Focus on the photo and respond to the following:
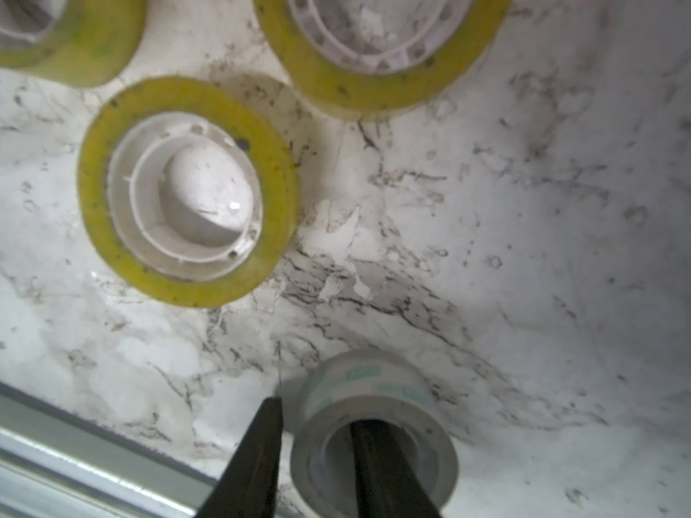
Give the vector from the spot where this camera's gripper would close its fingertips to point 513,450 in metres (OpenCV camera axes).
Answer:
(0.065, 0.011, 0.010)

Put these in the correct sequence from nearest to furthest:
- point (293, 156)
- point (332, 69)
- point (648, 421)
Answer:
point (332, 69) < point (293, 156) < point (648, 421)

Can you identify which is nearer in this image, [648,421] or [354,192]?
[354,192]

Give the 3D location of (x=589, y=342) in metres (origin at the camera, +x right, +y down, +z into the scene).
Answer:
(0.072, 0.023, 0.094)

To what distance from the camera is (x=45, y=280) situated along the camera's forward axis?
84mm

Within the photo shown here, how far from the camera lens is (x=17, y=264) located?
0.08 m

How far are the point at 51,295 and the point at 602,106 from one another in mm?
164

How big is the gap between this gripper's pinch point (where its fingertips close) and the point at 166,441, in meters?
0.06

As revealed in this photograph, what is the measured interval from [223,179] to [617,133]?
10.2 centimetres

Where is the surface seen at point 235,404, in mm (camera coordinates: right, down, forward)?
(-38, 47, 98)

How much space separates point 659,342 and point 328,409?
0.10 meters

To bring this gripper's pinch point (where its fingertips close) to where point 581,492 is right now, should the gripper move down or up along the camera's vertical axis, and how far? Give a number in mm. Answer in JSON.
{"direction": "down", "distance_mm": 27}

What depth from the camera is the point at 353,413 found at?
0.08 metres

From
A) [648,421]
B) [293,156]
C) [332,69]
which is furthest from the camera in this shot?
[648,421]

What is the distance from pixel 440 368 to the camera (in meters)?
0.10

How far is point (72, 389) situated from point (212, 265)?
8.0 centimetres

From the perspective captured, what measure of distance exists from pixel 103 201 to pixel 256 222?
0.116 ft

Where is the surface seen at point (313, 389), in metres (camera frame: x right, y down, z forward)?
(-0.010, 0.036, 0.087)

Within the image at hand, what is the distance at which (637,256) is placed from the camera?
8.8 centimetres

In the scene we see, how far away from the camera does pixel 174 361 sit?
0.09 metres

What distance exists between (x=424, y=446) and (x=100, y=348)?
0.351 ft

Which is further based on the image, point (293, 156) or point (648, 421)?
point (648, 421)

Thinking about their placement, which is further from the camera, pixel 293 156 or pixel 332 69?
pixel 293 156

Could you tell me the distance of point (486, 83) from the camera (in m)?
0.07

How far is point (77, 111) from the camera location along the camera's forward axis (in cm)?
7.1

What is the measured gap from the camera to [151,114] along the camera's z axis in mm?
58

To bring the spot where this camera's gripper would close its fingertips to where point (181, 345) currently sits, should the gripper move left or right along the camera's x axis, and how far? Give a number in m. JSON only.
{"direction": "left", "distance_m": 0.045}
